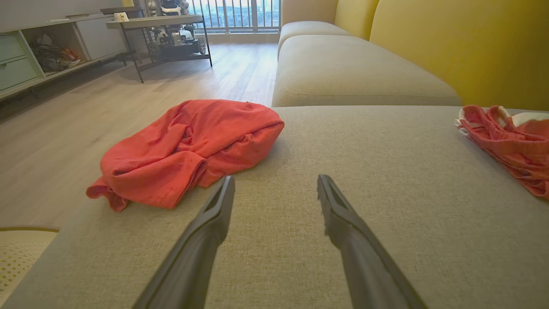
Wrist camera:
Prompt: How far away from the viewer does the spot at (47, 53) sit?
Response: 162.4 cm

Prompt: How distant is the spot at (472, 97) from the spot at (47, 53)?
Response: 278.1 cm

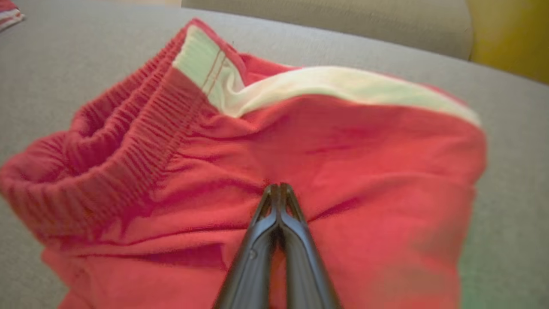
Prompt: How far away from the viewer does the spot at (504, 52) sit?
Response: 32.1 cm

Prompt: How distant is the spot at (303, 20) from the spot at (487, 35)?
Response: 29.7 cm

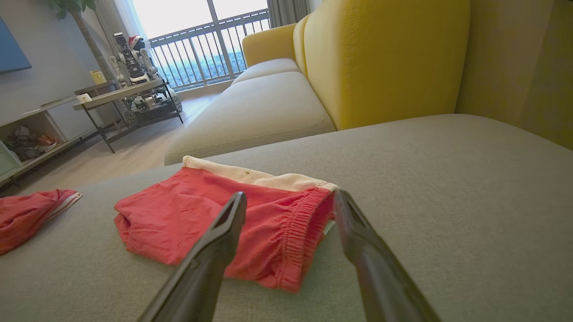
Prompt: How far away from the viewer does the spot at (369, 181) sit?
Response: 29.1 cm

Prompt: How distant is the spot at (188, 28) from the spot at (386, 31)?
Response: 392.5 cm

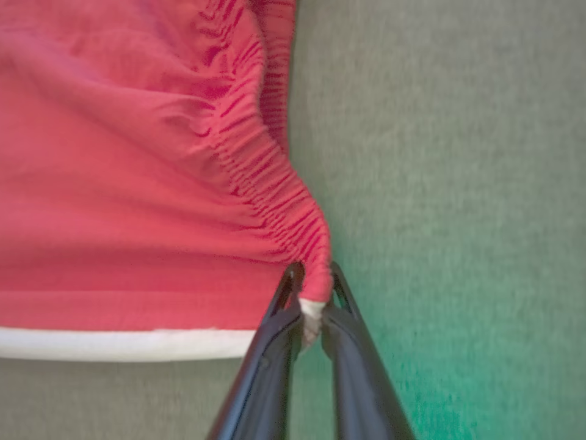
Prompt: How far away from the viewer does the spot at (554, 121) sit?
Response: 8.9 cm

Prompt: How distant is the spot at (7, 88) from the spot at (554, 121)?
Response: 20.7 cm

